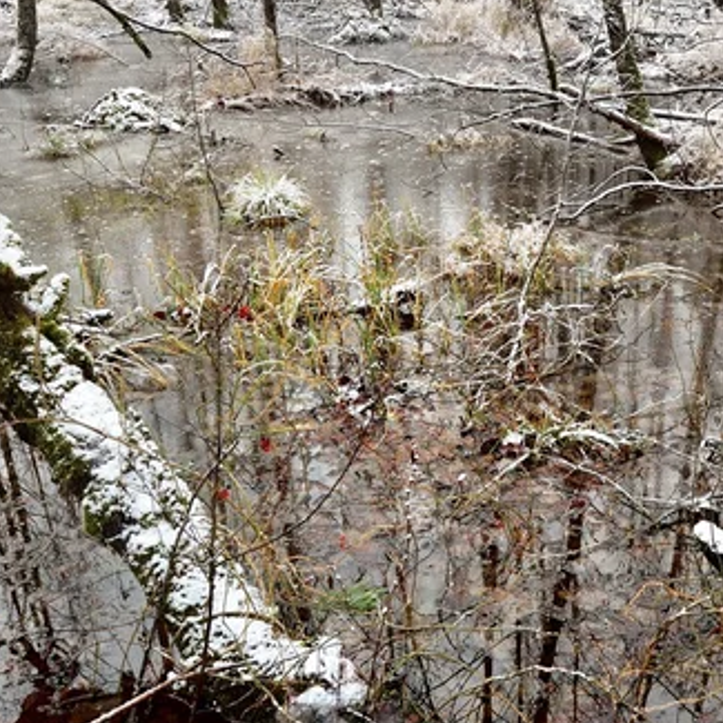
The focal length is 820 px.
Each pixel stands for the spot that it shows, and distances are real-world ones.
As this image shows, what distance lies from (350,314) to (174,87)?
6259 mm

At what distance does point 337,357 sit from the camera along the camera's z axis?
3.99 m

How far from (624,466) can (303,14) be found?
1324cm

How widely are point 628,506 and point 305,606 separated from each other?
1210 millimetres

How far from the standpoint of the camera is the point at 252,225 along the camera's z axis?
5.71 meters

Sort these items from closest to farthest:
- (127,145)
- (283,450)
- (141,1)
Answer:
(283,450) → (127,145) → (141,1)

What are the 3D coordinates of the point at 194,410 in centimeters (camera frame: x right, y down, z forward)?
(-75, 21, 368)

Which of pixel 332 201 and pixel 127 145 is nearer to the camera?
pixel 332 201

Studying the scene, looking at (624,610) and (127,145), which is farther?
(127,145)

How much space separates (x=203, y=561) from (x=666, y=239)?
4244 millimetres

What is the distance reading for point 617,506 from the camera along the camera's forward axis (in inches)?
118

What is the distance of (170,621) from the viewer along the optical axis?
87.8 inches

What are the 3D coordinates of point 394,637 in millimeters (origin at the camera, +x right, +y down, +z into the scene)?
(83, 730, 2280)

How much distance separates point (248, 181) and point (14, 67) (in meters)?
6.17

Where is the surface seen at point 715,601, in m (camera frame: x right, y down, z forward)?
(0.98, 0.66, 2.43)

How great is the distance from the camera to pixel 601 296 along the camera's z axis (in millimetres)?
4524

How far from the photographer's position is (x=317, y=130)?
834 centimetres

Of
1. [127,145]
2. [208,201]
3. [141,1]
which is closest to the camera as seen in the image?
[208,201]

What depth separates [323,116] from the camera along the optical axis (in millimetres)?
8817

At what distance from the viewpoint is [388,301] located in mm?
4140

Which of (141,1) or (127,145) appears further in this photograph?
(141,1)

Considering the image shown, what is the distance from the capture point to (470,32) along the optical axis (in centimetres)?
1185

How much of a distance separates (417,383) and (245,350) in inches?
34.3
